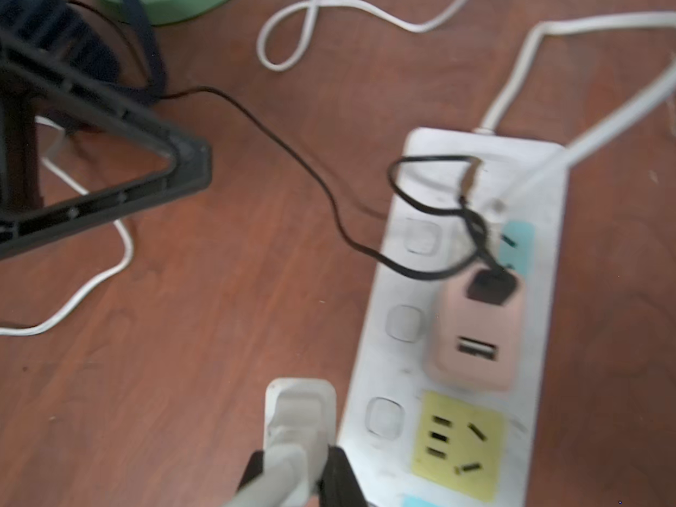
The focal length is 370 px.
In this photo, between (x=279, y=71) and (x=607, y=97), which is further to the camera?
(x=279, y=71)

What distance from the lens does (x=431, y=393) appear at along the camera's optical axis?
6.62 inches

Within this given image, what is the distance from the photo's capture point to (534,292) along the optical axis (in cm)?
17.5

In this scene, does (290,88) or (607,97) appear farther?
(290,88)

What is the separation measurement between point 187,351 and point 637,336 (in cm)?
24.3

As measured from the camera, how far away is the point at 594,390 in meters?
0.185

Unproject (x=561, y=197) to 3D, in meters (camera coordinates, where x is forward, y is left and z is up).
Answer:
(0.187, -0.106, 0.025)

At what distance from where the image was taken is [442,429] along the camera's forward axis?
0.534 feet

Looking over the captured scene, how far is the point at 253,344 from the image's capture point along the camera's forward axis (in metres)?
0.216

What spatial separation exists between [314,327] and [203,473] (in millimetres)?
100

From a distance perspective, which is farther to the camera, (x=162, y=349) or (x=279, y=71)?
(x=279, y=71)

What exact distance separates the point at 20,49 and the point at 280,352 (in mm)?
167

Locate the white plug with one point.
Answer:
(299,412)

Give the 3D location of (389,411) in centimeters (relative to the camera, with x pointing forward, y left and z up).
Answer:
(16.9, -2.3, -6.8)

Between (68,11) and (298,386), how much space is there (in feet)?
0.879

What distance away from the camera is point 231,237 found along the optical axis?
0.239 m

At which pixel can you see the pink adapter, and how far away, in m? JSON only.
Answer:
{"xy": [473, 333], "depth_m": 0.131}

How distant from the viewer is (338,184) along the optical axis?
23.8cm

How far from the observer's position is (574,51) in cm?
24.0
